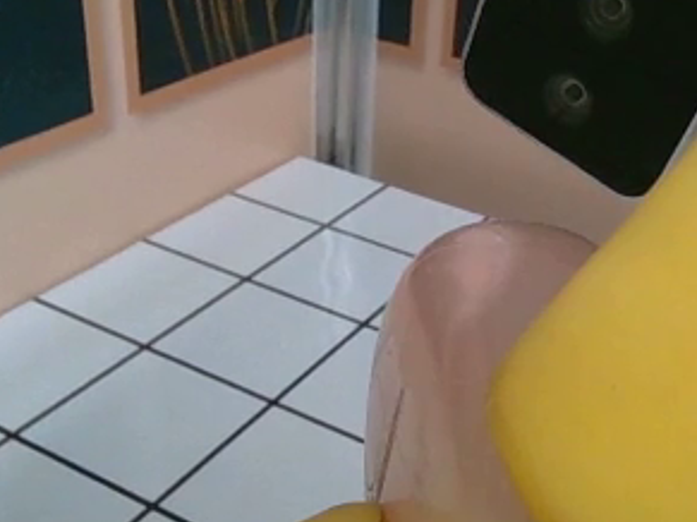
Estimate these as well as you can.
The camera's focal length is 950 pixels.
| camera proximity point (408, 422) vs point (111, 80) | point (408, 422) |
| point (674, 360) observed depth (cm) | 5.9 |
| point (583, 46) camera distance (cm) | 15.3 |
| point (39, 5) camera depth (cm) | 60.9 |
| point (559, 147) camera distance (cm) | 16.7 |
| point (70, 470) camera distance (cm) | 53.6 |
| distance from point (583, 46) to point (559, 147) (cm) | 2.1 |
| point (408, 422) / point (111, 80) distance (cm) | 63.4 |
